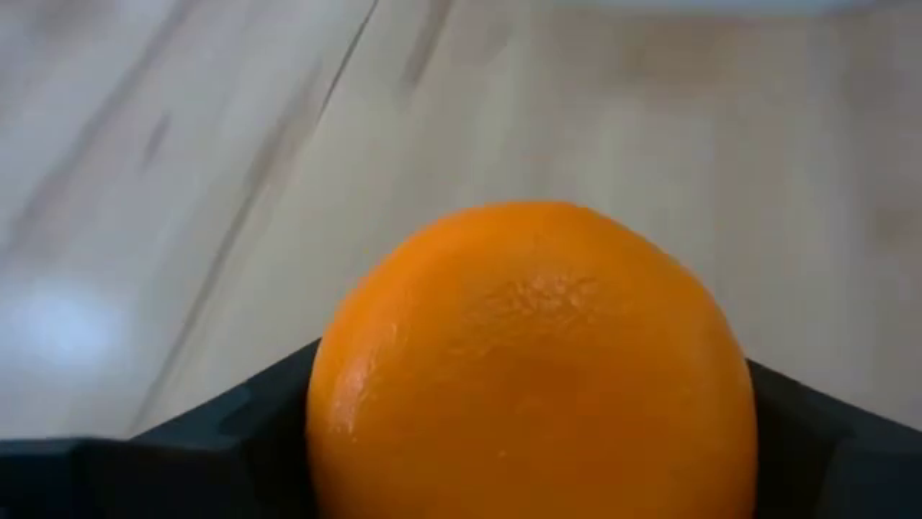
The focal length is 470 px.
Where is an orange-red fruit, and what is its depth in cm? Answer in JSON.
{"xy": [529, 394], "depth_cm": 6.3}
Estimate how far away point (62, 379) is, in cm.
18.2
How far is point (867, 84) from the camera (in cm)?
18.8
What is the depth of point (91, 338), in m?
0.189
